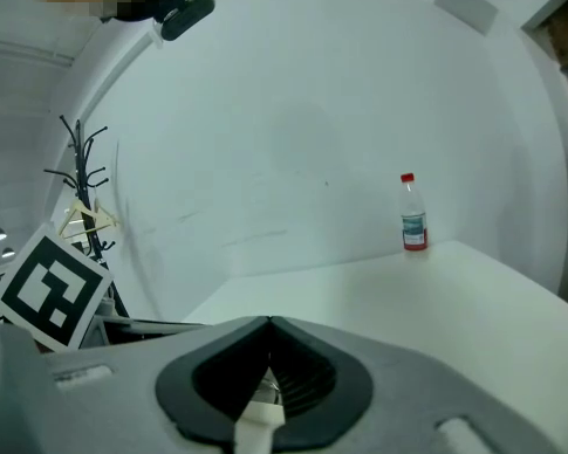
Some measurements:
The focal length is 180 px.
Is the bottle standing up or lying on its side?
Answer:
Standing upright
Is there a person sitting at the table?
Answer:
No, nobody is there
How far into the scene is the spot at column 158, row 108, counting from the camera? Use centimetres. Round it. Return JSON.
Answer:
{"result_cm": 64}
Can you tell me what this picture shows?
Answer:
A close-up view past a grey and black gripper shows a clear bottle on a white table against a white wall, with a black coat rack and a black-and-white square marker on the left.
